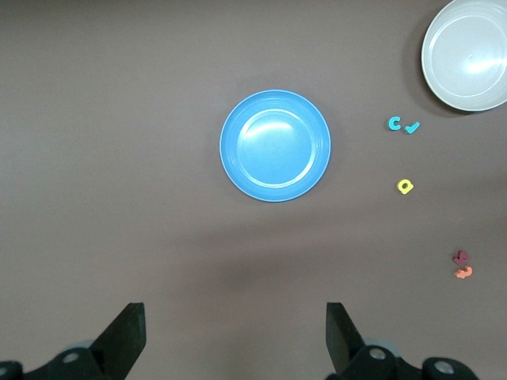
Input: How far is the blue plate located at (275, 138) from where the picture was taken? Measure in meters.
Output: 0.56m.
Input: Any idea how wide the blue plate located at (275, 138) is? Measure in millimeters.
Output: 197mm.
